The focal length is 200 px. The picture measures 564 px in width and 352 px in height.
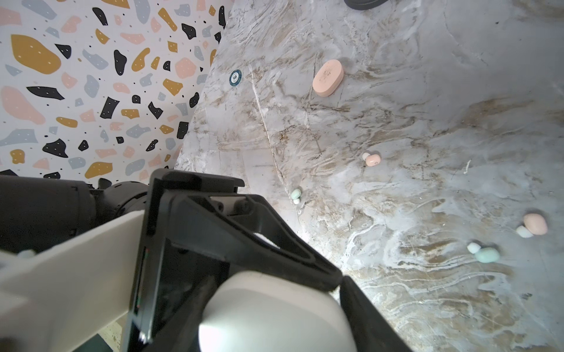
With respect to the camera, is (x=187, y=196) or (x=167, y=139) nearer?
(x=187, y=196)

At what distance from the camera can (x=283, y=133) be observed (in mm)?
417

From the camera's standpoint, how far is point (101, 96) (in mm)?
482

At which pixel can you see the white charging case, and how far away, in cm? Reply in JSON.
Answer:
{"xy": [275, 314], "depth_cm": 7.1}

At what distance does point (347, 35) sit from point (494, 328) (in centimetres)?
45.3

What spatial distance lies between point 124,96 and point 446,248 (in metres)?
0.732

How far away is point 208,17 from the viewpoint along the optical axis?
58.5 cm

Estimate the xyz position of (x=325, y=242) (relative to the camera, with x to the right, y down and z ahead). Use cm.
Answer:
(8.3, 11.2, 34.4)

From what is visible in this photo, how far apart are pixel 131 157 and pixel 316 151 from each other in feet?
1.804

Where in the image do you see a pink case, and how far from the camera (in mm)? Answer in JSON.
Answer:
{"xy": [327, 78], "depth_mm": 349}

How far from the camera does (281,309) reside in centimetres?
7.1

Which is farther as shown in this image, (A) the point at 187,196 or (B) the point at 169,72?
(B) the point at 169,72

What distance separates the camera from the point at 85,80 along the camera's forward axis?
452 mm

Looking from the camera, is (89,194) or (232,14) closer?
(89,194)

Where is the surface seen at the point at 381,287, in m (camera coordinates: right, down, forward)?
(0.154, 0.158, 0.293)

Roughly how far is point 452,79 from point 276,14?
0.385 m

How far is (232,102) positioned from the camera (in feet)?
1.676

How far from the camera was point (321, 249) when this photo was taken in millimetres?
347

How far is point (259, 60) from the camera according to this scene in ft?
1.566
